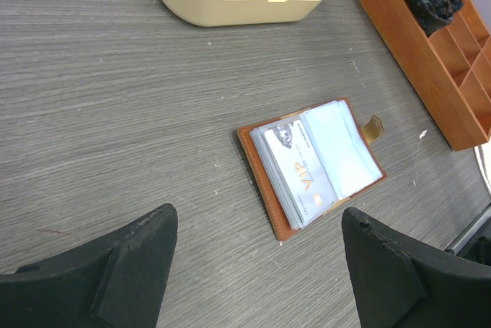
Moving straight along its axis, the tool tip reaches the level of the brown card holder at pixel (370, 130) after 18.3 centimetres.
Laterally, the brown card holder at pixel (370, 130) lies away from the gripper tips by 12.4 centimetres to the right.
